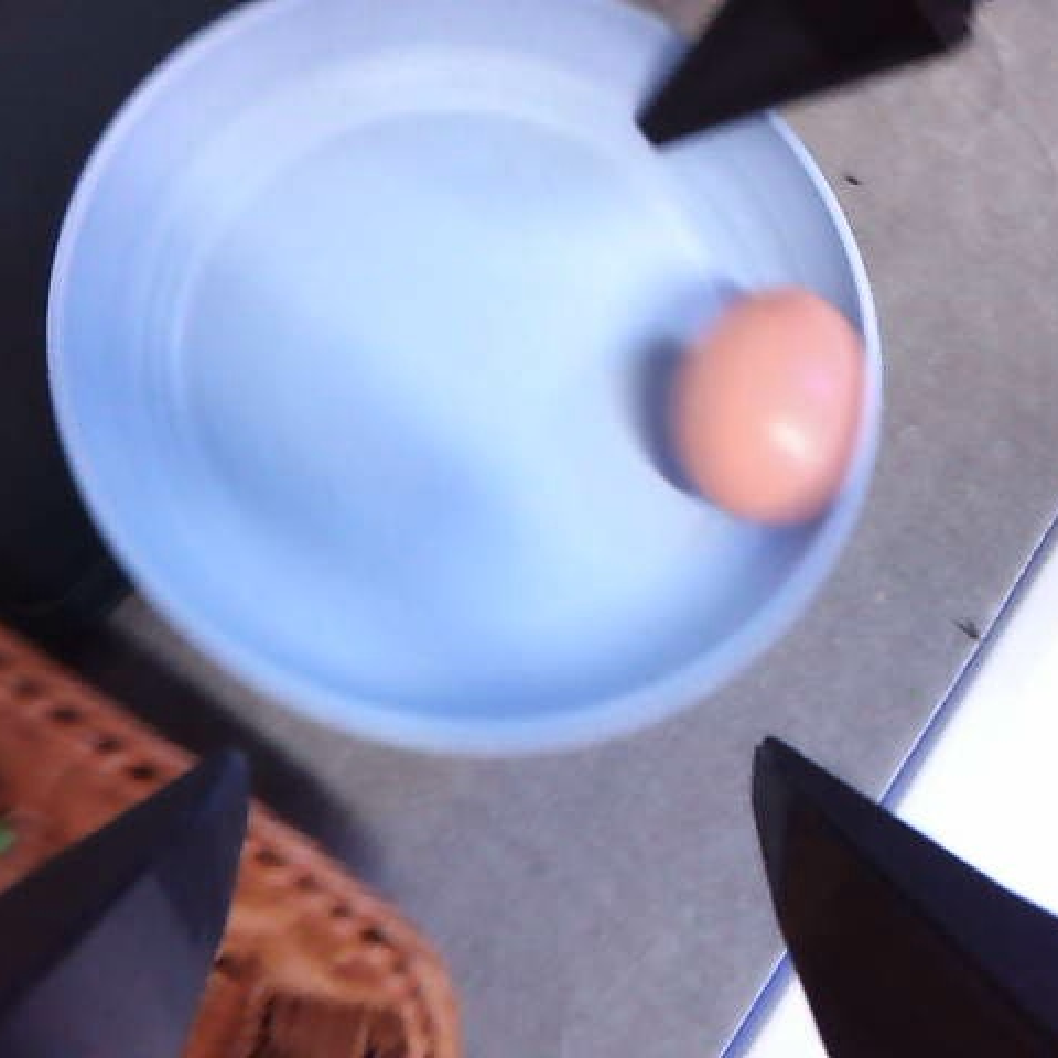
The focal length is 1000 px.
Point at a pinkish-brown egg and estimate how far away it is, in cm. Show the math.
Position in the image: (768, 395)
Endpoints: (740, 514), (796, 290)
Size in pixels = sqrt((796 - 740)^2 + (514 - 290)^2) = 231 px
Real size ≈ 5.6 cm
Distance = focal length * real size / size in pixels = 1000 * 5.6 / 231 = 24.2 cm
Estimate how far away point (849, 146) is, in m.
0.362
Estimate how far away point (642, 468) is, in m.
0.274
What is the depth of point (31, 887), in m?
0.089
